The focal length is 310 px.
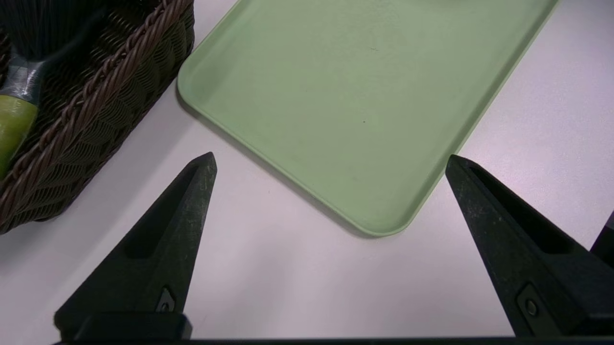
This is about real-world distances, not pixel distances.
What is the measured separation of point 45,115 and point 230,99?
0.18m

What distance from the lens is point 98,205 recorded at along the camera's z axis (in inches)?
11.90

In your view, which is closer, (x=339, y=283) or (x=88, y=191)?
(x=339, y=283)

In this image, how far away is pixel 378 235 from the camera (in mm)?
275

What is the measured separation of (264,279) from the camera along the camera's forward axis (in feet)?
0.92

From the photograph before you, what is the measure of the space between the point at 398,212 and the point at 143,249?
0.24 meters

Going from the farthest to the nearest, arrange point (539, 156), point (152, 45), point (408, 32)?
point (408, 32), point (539, 156), point (152, 45)

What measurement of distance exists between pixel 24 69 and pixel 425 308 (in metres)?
0.39

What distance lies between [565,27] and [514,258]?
35.1 centimetres

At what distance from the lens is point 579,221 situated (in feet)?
0.90

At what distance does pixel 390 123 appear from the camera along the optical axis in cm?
29.9

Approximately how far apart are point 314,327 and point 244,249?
0.305ft

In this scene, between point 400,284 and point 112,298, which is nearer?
point 112,298

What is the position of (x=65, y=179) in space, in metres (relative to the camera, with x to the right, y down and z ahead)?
(-0.203, 0.004, 0.258)

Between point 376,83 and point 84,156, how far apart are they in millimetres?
274

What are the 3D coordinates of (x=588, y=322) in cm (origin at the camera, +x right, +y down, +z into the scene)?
(5.7, 3.0, 6.2)

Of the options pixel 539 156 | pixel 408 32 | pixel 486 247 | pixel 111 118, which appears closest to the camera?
pixel 486 247

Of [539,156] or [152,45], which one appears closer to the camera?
[152,45]

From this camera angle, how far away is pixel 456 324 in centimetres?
26.4

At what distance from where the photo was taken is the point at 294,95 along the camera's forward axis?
31.1cm

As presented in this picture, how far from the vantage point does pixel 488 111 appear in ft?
0.98

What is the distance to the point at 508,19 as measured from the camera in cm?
31.4

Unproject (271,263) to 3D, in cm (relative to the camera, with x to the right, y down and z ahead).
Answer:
(-3.2, 8.2, 28.3)
